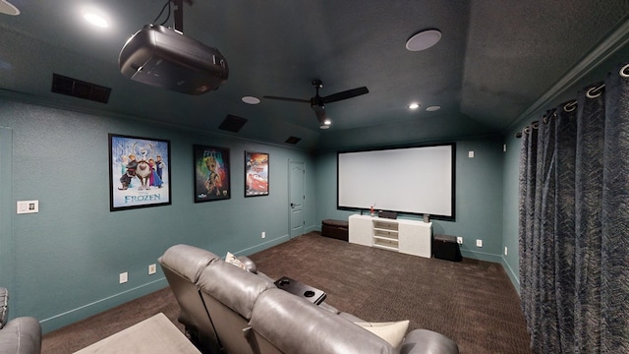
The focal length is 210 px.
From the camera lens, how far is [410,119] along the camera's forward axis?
4.02 meters

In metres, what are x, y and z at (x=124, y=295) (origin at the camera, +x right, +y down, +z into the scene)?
(-2.32, 1.45, 2.60)

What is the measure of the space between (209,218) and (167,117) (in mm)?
1670

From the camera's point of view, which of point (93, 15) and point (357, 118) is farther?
point (357, 118)

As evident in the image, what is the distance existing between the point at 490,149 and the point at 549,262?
287 centimetres

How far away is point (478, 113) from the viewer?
3232mm

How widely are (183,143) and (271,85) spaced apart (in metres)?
1.77

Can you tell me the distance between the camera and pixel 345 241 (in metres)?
4.96

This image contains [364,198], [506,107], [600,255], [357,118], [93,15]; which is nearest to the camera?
[600,255]

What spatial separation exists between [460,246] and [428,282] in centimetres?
153

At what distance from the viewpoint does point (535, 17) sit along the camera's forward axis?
4.03 ft

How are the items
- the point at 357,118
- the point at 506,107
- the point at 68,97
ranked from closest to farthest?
the point at 68,97 < the point at 506,107 < the point at 357,118

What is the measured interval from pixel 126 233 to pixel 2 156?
1241mm

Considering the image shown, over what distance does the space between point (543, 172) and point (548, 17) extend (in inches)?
43.7

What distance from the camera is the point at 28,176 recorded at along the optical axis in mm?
2053

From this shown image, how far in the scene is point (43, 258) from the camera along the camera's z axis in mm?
2125

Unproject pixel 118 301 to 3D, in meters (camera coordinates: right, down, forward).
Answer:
(-2.35, 1.49, 2.55)

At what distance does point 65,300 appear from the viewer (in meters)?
2.22

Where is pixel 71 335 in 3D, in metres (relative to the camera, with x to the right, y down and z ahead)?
(-2.35, 1.53, 2.05)

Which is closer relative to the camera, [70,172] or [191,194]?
[70,172]

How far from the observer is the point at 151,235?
2873 millimetres

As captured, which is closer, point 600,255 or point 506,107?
point 600,255

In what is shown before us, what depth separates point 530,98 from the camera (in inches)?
86.8
